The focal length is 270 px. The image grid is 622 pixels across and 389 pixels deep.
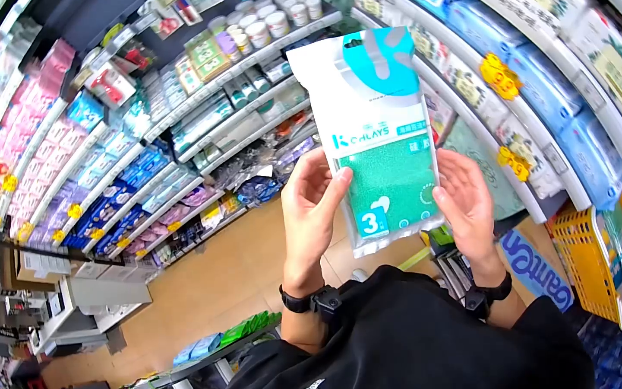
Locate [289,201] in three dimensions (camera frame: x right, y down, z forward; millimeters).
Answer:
(-25, 8, 309)

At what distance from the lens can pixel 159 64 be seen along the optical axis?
0.90 m

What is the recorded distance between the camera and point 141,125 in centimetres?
83.9

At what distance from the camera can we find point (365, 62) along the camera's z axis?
0.26m

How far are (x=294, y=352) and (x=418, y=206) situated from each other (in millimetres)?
282

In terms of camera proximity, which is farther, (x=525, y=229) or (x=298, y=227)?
(x=525, y=229)

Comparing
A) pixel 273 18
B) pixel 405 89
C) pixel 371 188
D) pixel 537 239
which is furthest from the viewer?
pixel 273 18

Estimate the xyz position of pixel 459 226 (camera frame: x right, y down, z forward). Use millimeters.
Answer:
(179, 37, 285)

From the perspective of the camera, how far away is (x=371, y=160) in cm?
29.9

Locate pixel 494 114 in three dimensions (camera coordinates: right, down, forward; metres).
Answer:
(0.426, -0.193, 0.496)

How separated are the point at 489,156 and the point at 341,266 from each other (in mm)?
1195

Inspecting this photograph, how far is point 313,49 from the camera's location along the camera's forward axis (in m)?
0.26

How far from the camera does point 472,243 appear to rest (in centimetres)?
28.7

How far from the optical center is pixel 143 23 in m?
0.53

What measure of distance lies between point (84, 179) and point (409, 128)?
118.6 cm

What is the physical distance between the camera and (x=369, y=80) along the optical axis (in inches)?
10.45

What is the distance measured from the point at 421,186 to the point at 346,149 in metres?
0.11

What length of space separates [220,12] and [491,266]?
3.755 feet

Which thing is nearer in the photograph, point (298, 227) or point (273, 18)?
point (298, 227)

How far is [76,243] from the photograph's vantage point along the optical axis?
3.508 ft

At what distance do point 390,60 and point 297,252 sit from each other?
0.24 m

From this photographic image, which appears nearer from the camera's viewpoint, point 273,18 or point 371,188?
point 371,188

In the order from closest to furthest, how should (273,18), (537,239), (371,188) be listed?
(371,188)
(537,239)
(273,18)
